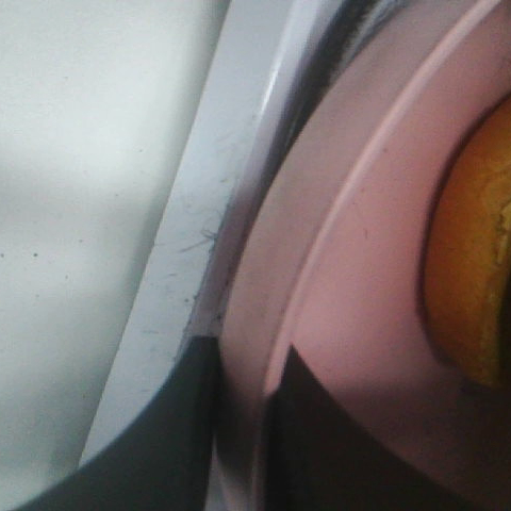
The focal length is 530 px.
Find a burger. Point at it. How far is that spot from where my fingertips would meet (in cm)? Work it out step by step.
Where the fingertips would meet: pixel (236, 373), depth ≈ 12.0 cm
Burger: pixel (491, 245), depth ≈ 11.7 cm
Forward = object depth − fingertip depth = 11.7 − 12.0 = -0.3 cm
Right of the fingertips ≈ 5.6 cm
Down from the fingertips ≈ -2.9 cm
Distance = √(forward² + right² + down²) = √((-0.3)² + 5.6² + (-2.9)²) = 6.3 cm
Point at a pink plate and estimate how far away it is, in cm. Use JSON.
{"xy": [363, 267], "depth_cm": 11.5}
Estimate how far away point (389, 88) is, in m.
0.076
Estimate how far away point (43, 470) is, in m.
0.189
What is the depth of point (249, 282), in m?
0.089
